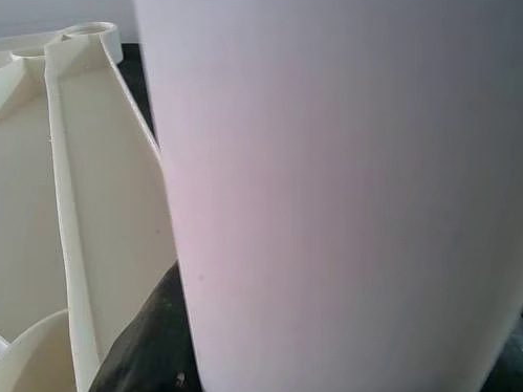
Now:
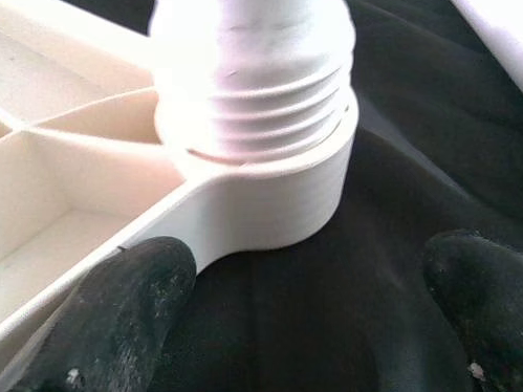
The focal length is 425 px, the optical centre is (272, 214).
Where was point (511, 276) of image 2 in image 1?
on the gripper
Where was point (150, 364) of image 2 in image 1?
on the gripper
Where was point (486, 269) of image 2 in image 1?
on the gripper
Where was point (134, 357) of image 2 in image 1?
on the gripper
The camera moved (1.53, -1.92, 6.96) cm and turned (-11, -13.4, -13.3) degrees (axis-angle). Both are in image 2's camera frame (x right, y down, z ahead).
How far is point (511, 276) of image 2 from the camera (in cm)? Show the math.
Same point in image 1: it moves with the camera, so can't triangulate
Depth by eye ≈ 7.1 cm
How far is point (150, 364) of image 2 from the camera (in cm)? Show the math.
Same point in image 1: it moves with the camera, so can't triangulate
Depth by eye ≈ 7.6 cm
